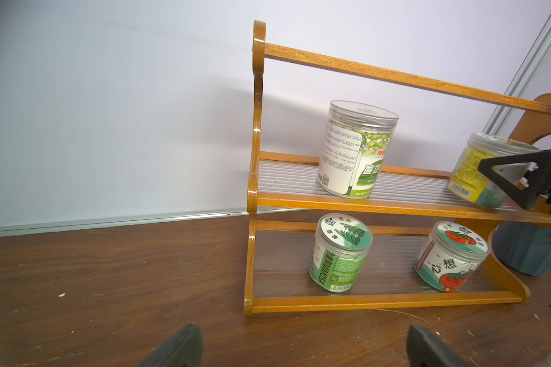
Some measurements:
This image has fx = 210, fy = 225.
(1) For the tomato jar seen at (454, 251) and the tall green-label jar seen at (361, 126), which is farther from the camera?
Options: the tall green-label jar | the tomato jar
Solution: the tomato jar
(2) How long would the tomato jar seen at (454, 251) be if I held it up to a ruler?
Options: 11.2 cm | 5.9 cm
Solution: 11.2 cm
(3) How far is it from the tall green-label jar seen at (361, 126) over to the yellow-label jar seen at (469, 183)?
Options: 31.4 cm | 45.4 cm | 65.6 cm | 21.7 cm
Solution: 21.7 cm
